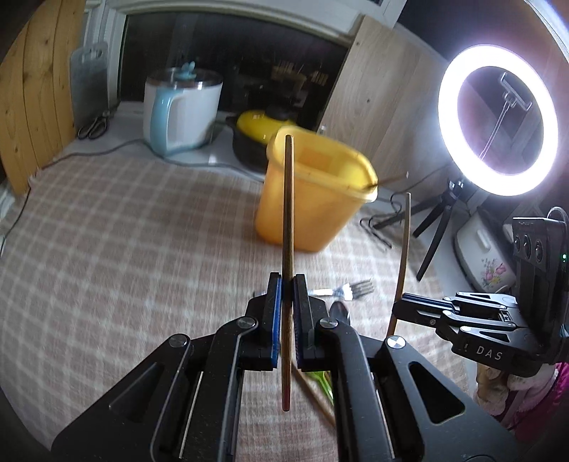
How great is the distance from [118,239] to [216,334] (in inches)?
10.33

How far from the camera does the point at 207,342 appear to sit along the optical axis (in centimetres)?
7.1

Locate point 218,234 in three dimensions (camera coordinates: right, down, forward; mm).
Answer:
(-96, 14, 302)

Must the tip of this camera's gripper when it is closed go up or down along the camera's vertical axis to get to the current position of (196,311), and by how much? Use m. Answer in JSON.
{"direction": "down", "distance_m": 0.064}

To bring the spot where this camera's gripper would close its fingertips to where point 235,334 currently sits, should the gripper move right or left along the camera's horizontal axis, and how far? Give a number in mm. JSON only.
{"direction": "left", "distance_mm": 18}

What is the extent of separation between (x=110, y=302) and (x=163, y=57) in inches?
23.08

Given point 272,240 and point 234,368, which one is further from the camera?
point 272,240

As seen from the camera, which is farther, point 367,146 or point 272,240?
point 367,146

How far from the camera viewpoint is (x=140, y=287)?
8.31 inches

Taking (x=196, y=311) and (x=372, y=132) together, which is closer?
(x=196, y=311)

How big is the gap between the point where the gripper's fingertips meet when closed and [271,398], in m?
0.160

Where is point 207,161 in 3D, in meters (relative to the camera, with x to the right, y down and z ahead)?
(-0.156, -0.128, 0.407)

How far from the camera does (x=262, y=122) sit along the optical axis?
38.2 cm

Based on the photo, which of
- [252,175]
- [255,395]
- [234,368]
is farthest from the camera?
[252,175]

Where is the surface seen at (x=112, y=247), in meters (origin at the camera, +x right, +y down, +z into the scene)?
(-0.231, 0.030, 0.225)

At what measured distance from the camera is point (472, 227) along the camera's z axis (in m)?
0.448

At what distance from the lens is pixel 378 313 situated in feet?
0.976

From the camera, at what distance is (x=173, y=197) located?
0.316 m

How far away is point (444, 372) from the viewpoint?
24.0cm

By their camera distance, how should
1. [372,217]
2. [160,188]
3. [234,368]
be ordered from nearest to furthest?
[234,368]
[160,188]
[372,217]

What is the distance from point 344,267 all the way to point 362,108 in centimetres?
36.7

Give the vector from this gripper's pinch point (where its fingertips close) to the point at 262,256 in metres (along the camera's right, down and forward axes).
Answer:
(-0.032, 0.009, 0.174)

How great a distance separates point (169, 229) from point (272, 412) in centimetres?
26.7

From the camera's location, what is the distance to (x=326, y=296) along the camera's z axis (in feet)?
0.958

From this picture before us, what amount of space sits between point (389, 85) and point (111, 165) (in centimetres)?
62.4

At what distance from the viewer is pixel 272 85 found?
495mm

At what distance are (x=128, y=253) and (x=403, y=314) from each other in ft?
1.033
